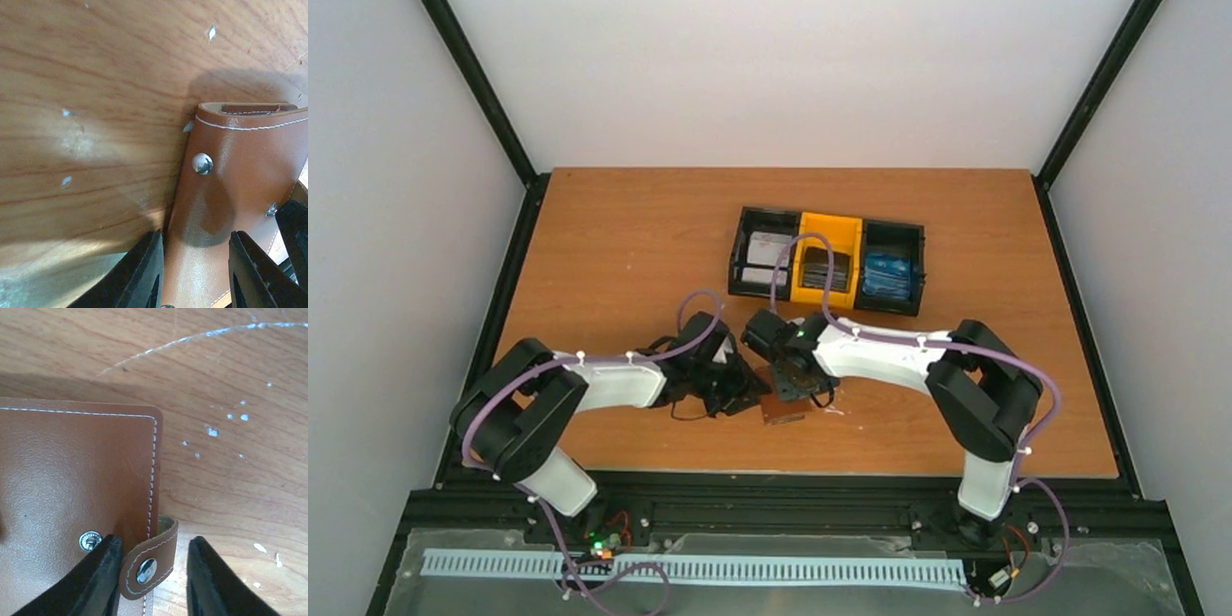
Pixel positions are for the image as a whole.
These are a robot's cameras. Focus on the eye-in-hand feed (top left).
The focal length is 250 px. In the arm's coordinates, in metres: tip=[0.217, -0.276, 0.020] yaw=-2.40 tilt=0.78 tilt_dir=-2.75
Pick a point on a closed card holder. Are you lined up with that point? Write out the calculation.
Closed card holder: pixel (244, 166)
Spot straight below the gripper: (194, 246)
Error right in the image ≈ 0.021 m
Error up in the image ≈ 0.030 m
Image right, in the arm's axes = (cos(yaw), sin(yaw)) = (cos(-2.40), sin(-2.40)) = (-0.737, -0.675)
Image up, in the arm's axes = (-sin(yaw), cos(yaw)) = (0.675, -0.737)
Move = error right × image right + error up × image up = 0.021 × (-0.737, -0.675) + 0.030 × (0.675, -0.737) = (0.005, -0.036) m
Target = tip + move = (0.217, -0.276) + (0.005, -0.036) = (0.222, -0.312) m
Distance to move = √(0.005² + (-0.036)²) = 0.036 m
Lined up (within 0.02 m)? 0.036 ≥ 0.02, so no
